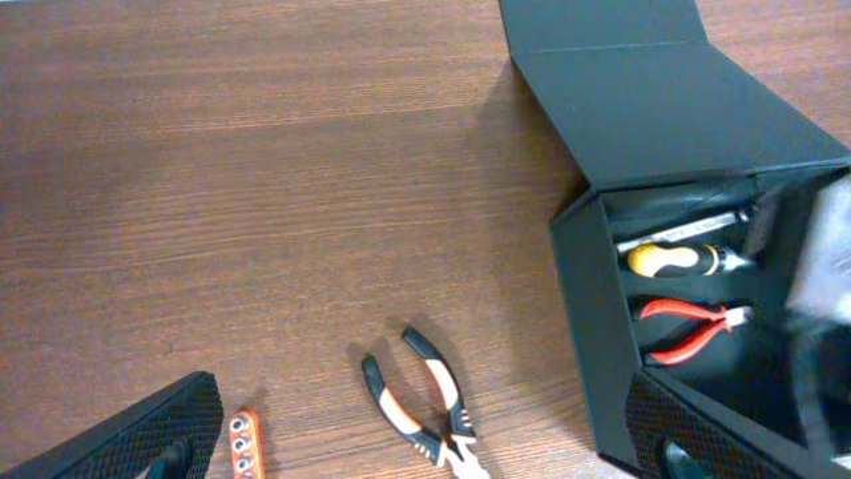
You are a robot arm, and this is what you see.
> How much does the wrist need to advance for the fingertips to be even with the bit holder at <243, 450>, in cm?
12.7 centimetres.
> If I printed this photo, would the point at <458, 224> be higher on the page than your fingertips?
Yes.
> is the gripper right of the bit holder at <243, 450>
Yes.
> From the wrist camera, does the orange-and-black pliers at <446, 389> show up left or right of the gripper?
Right.
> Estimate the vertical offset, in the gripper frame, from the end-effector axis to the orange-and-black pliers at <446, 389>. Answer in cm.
Down: 15.7 centimetres.
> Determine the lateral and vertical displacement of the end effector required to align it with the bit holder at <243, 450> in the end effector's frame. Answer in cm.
Left: 12.3 centimetres and down: 18.4 centimetres.
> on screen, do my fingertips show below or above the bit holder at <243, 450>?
Above.
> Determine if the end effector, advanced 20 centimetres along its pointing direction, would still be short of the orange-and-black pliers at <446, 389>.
No.
